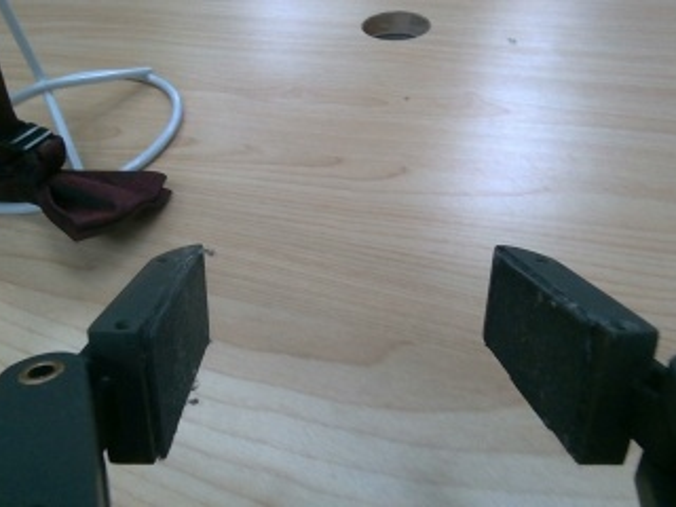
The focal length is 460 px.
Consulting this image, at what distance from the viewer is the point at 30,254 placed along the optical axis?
20.1 cm

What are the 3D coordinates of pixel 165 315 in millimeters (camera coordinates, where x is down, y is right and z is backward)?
(10, -29, -75)

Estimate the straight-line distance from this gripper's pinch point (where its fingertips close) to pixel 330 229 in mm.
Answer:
94

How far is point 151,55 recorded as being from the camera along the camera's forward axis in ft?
1.053

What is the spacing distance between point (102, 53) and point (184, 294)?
1.051 feet

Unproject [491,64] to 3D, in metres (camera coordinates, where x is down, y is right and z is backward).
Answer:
(-0.118, 0.095, -0.292)

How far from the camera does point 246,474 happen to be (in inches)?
5.49

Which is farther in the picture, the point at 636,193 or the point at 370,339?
the point at 636,193

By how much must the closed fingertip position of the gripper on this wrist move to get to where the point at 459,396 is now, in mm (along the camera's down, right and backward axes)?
(41, 38, -41)

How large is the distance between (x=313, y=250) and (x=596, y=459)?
13.6 cm

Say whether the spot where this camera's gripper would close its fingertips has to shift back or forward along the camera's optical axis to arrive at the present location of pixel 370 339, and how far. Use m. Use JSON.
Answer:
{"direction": "forward", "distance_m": 0.056}

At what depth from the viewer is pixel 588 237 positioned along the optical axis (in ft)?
0.646

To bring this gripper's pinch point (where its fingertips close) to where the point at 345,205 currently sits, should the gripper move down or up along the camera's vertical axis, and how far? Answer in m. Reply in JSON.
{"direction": "up", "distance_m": 0.028}

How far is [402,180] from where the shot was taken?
22.4cm

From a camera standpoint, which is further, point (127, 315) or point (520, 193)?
point (520, 193)

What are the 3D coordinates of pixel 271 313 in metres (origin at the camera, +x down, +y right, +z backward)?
(0.023, -0.026, -0.177)

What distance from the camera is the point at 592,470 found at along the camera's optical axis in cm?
13.9

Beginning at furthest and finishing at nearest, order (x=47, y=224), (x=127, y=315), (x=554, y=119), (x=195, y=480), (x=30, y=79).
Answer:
(x=30, y=79) → (x=554, y=119) → (x=47, y=224) → (x=195, y=480) → (x=127, y=315)

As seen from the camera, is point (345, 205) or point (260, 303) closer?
point (260, 303)

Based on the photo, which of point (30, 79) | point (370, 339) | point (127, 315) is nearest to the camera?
point (127, 315)

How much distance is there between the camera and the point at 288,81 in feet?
0.948

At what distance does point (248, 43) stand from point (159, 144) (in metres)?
0.129

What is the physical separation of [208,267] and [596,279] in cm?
15.6

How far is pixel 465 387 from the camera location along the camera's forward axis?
0.156m

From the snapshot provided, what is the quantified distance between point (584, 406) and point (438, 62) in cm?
26.9

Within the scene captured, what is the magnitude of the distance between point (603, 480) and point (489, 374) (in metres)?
0.042

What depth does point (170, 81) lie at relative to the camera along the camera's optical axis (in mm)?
297
